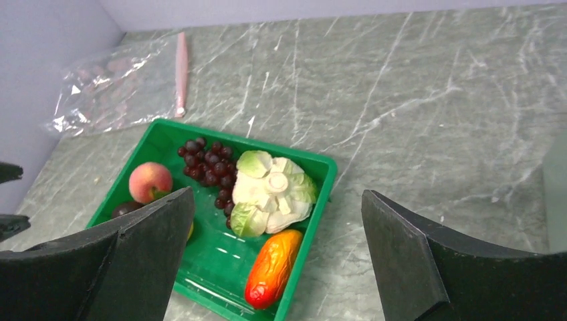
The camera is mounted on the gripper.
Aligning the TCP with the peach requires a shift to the left.
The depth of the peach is 485 millimeters.
